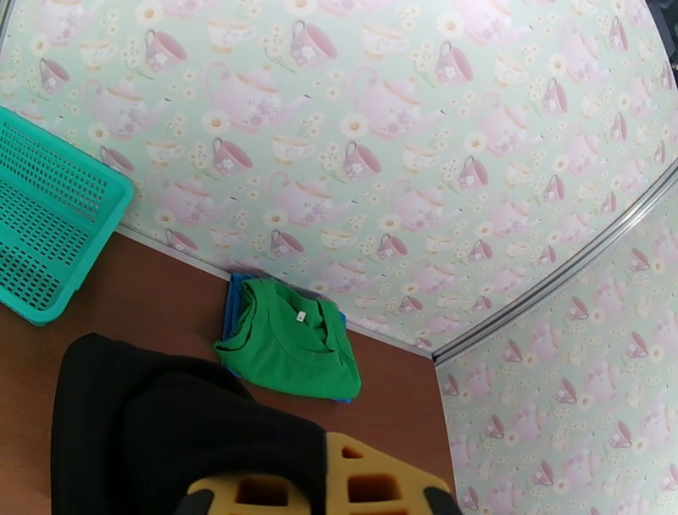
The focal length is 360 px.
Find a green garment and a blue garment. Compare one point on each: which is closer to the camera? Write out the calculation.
Green garment: pixel (287, 347), depth ~ 52.4 cm
Blue garment: pixel (234, 296), depth ~ 58.5 cm
Comparison: 52.4 < 58.5
Closer to the camera: green garment
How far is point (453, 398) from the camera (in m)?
0.84
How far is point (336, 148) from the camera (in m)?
0.49
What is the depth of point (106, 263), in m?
0.47
